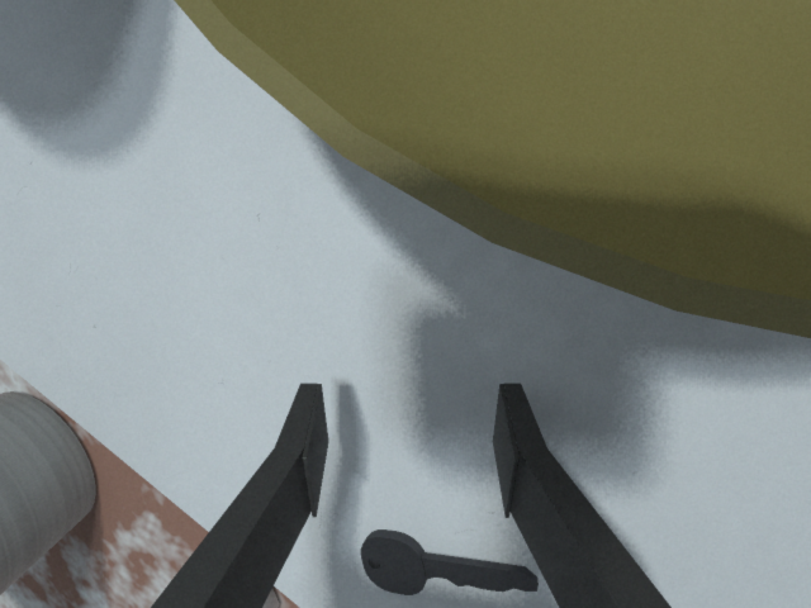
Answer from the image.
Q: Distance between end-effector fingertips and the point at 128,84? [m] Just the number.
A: 0.116
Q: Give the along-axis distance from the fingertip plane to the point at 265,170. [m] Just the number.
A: 0.042
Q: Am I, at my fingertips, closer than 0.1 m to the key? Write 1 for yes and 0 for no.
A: 1
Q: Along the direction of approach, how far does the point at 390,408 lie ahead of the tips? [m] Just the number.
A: 0.015
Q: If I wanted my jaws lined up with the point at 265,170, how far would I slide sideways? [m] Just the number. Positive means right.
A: -0.038
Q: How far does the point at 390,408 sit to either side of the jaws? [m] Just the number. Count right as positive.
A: -0.005
